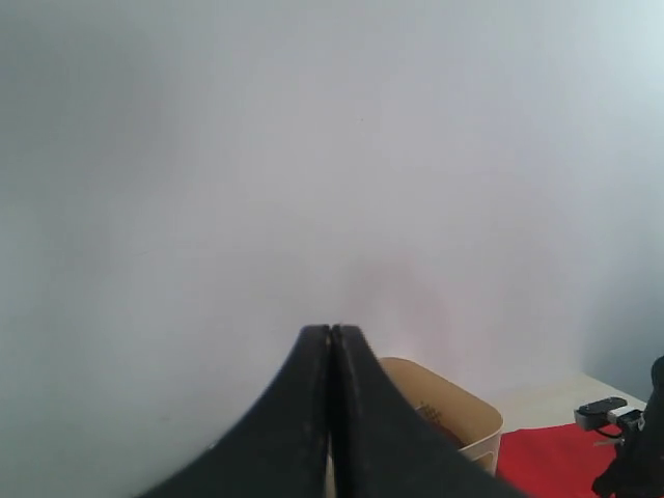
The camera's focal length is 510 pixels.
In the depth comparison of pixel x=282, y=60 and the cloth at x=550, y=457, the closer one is pixel x=282, y=60.
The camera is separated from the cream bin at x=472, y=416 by 726 mm.
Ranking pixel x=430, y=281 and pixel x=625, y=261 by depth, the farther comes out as pixel x=625, y=261.
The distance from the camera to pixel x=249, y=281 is 703 mm.
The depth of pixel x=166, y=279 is 650 mm.
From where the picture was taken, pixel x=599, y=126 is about 965 mm away.
